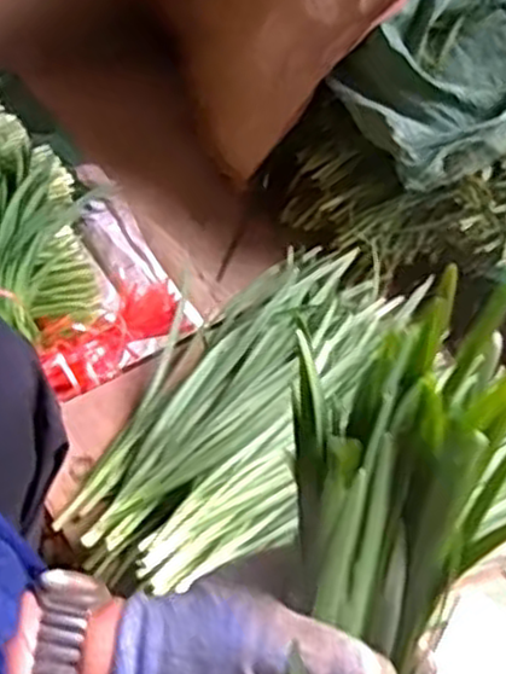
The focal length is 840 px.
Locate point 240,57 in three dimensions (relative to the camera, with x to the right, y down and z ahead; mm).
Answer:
(-16, -442, 1294)

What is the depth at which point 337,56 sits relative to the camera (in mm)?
1147

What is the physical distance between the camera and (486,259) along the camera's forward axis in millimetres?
1210

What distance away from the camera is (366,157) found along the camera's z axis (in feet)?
4.006

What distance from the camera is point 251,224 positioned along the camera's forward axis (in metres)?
1.329

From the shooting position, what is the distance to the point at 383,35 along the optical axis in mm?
1111

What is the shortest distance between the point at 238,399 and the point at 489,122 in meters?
0.571

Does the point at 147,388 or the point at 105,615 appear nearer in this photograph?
the point at 105,615

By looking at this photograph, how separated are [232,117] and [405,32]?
28.5cm

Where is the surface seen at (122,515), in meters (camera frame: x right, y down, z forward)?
(-0.102, 0.133, 0.676)

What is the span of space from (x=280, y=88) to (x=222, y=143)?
14.5 cm

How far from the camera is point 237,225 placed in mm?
1350

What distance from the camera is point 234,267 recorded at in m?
1.293

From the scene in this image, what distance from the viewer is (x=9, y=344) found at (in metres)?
0.528

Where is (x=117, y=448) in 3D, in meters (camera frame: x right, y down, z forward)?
(-0.117, 0.093, 0.744)

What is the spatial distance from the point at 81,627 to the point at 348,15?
3.153 feet

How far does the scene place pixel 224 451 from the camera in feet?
2.311

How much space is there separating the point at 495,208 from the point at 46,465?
2.749 ft

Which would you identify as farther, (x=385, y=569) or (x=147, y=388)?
(x=147, y=388)

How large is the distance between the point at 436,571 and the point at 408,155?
77.9 centimetres
